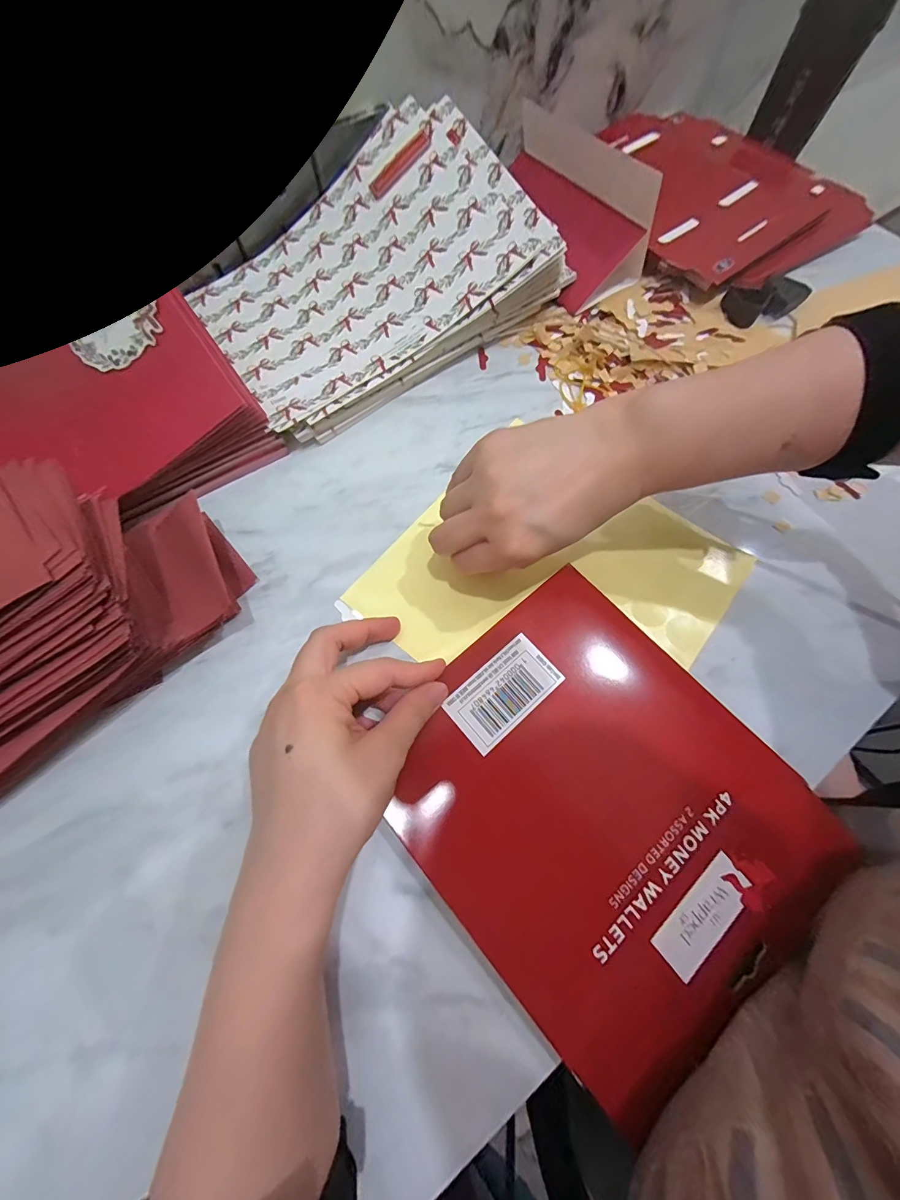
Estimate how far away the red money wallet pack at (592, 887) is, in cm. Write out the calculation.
Endpoints: (444, 672), (759, 988)
Physical span: about 25.5 cm
Span in the image = sqrt((759 - 444)^2 + (988 - 672)^2) = 446 px
Focal length: about 410 px
Distance = focal length * physical span / span in the image = 410 * 25.5 / 446 = 23.4 cm
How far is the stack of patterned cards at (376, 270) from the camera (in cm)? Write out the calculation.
Endpoints: (248, 391), (509, 172)
Physical span: about 29.0 cm
Span in the image = sqrt((509 - 248)^2 + (391 - 172)^2) = 341 px
Distance = focal length * physical span / span in the image = 410 * 29.0 / 341 = 34.9 cm
